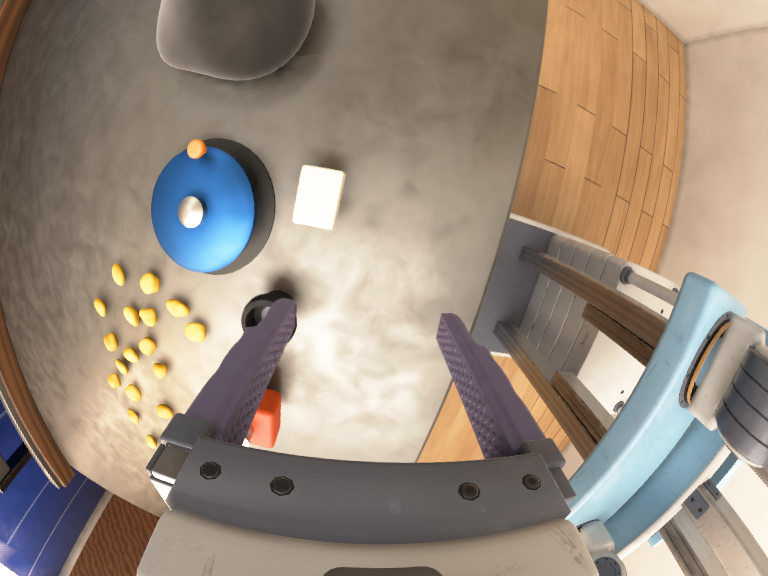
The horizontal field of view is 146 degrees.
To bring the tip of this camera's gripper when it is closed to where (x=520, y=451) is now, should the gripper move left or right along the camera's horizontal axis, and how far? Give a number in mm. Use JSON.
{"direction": "right", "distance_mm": 49}

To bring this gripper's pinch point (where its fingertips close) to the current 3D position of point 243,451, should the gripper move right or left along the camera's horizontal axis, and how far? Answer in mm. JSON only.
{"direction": "left", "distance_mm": 20}

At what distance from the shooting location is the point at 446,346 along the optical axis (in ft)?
0.491

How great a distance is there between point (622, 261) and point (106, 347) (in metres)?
1.268

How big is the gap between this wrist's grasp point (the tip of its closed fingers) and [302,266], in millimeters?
265

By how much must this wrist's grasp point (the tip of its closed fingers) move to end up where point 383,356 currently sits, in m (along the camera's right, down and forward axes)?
(0.008, 0.088, 0.292)

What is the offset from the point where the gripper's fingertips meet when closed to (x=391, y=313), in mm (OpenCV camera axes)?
(20, 19, 268)

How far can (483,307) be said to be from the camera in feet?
3.540

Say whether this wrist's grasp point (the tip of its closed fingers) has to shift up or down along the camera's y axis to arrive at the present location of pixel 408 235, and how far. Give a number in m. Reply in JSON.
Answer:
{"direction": "up", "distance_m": 0.088}

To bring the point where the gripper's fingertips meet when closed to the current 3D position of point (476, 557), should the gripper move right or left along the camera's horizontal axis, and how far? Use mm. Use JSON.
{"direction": "right", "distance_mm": 25}

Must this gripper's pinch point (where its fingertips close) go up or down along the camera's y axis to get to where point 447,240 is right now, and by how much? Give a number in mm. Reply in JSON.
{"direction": "up", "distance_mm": 83}

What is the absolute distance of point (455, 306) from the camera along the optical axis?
43.6cm

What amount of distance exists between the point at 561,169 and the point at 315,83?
1.220m

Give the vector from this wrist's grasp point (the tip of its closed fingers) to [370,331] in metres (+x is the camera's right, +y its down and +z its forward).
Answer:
(-0.011, 0.046, 0.277)

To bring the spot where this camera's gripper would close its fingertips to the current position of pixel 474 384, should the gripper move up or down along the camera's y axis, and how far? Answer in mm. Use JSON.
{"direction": "down", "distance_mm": 19}

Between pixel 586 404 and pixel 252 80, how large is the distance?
0.890 meters

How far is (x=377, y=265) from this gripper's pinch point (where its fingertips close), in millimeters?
248

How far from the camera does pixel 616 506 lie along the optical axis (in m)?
0.295

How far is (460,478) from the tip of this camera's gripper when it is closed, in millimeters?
119

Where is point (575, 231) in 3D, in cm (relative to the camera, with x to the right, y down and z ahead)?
(90.9, -26.8, 121.8)
